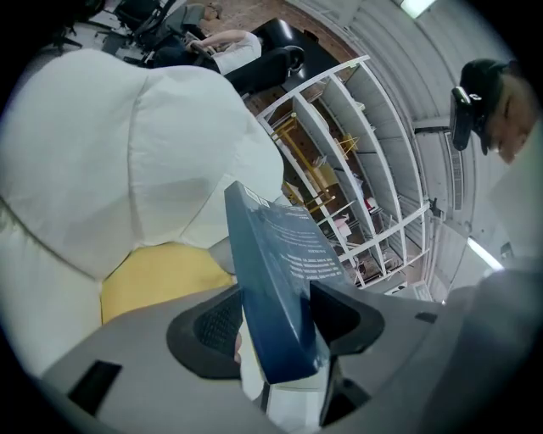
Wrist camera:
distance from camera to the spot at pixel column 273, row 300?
Close to 7.7 cm.
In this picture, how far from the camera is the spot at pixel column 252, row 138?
Estimated at 26.3 cm.
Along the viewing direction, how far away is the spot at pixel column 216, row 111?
Maybe 16.6 cm.
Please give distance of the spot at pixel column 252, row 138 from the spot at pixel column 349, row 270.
Approximately 307.2 cm.
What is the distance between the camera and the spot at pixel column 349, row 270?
It's roughly 243.9 cm from the lens.
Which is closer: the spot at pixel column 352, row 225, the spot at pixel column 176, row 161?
The spot at pixel column 176, row 161 is nearer.
